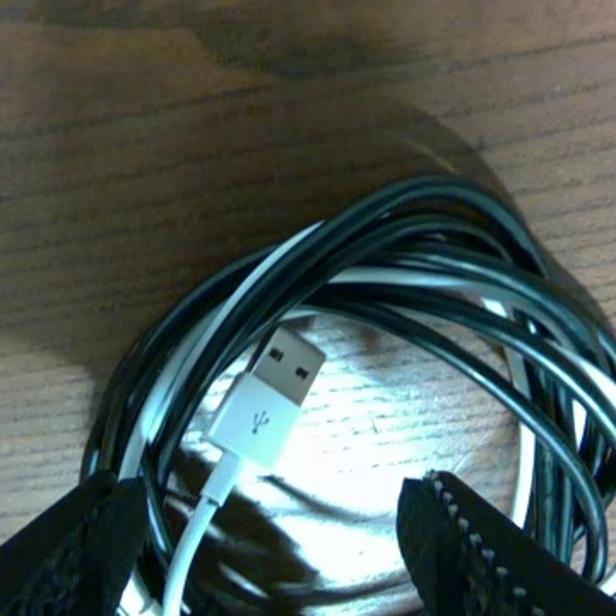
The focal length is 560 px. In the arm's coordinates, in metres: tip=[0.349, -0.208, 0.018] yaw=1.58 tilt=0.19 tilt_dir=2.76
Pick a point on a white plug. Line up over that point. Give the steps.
White plug: pixel (274, 385)
Going straight down, the gripper lands at: (267, 491)
Offset right in the image ≈ 0.001 m
Offset up in the image ≈ 0.017 m
Image right, in the arm's axes = (cos(yaw), sin(yaw)) = (cos(1.58), sin(1.58)) = (-0.009, 1.000)
Image up, in the arm's axes = (-sin(yaw), cos(yaw)) = (-1.000, -0.009)
Move = offset right × image right + offset up × image up = 0.001 × (-0.009, 1.000) + 0.017 × (-1.000, -0.009) = (-0.017, 0.001) m
Goal = tip + move = (0.349, -0.208) + (-0.017, 0.001) = (0.332, -0.207) m
Length of the move = √((-0.017)² + 0.001²) = 0.017 m
Already lined up (within 0.02 m)? 0.017 < 0.02, so yes
